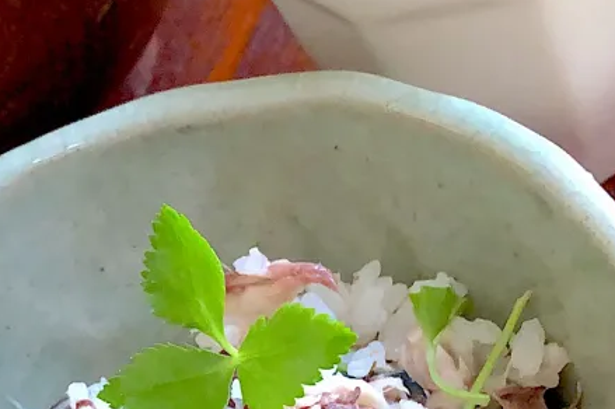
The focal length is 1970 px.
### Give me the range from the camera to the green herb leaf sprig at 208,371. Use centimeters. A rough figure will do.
28cm.

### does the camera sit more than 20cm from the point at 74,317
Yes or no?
Yes.

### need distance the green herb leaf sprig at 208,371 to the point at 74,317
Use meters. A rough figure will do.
0.06m.

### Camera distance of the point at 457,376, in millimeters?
298mm.

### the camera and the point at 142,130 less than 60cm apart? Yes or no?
Yes.

